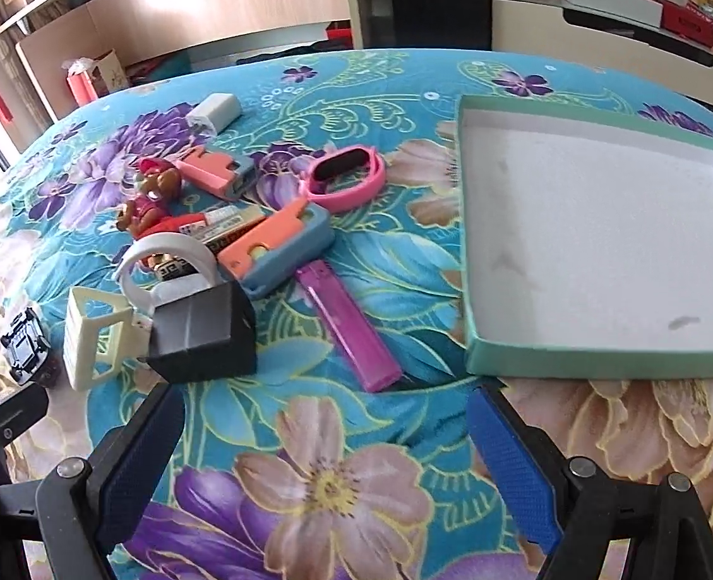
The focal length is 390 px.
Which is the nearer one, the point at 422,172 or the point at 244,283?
the point at 244,283

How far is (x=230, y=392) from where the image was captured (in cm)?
17.9

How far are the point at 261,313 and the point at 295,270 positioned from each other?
0.031m

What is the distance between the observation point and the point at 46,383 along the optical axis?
187 mm

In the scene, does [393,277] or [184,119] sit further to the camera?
[184,119]

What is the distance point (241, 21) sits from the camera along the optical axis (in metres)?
1.211

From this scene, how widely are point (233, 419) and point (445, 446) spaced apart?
9.8 centimetres

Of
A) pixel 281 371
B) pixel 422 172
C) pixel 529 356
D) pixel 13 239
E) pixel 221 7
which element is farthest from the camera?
pixel 221 7

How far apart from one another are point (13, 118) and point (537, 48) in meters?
2.001

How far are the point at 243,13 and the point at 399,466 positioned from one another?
160.3 centimetres

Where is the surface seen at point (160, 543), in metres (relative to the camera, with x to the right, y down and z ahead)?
(-0.087, 0.118, 0.133)

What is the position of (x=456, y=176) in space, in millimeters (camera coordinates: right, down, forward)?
(70, -78, 255)

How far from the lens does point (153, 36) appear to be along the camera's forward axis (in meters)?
1.232

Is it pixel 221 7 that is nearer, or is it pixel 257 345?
pixel 257 345

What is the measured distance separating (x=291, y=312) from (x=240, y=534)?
0.116 m

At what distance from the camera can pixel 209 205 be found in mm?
272

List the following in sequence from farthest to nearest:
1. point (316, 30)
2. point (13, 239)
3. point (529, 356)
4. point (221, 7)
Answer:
1. point (316, 30)
2. point (221, 7)
3. point (13, 239)
4. point (529, 356)

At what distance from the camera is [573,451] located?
0.464 ft

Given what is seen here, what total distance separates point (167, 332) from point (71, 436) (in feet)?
0.313

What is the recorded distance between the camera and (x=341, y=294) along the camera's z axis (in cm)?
19.6

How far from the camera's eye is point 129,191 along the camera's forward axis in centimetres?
29.9

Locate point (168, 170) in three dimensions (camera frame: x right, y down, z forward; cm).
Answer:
(-14.2, -9.2, 26.0)

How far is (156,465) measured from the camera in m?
0.082
